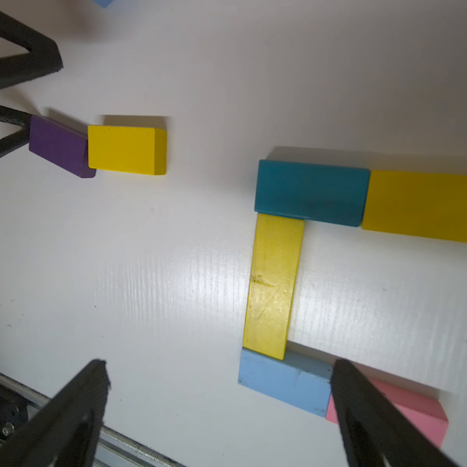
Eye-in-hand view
Input: Should the hand be moved left or right to match up with the yellow block at (441, 207)?
Output: right
Input: What's nearer the fingertips, the long yellow bar at (273, 285) or the pink block at (421, 413)?
Output: the long yellow bar
Input: In gripper-forward terms, how far away is the teal block at (312, 191) from the tips? Answer in inches.
Output: 3.1 inches
Input: The light blue block at (283, 382), left or right of the fingertips, and how much? Answer in inches.
Output: right by 1.8 inches
Input: How much approach distance remains between the fingertips and the light blue block at (283, 382)? Answer in inches.
Output: 2.0 inches
Input: In the wrist-mounted camera's picture, how far above or below the tool's aim does the yellow block at (441, 207) appear? Answer in inches.
Output: up by 1.6 inches
Input: Left or right of the claw is the teal block at (312, 191)?
Output: right
Input: what depth is the yellow block at (441, 207) at
Answer in inches.
Output: 5.1 inches
